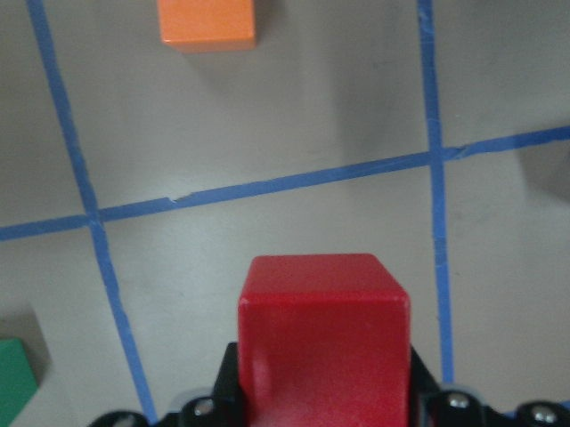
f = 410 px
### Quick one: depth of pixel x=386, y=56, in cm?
27.4 cm from the camera.

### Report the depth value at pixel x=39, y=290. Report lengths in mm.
Approximately 303 mm.

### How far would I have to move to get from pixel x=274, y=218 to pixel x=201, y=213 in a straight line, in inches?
I get 2.1 in.

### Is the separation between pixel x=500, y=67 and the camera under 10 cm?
nope

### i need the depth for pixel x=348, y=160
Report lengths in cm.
Somewhere near 29.1 cm.

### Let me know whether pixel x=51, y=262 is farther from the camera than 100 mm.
yep

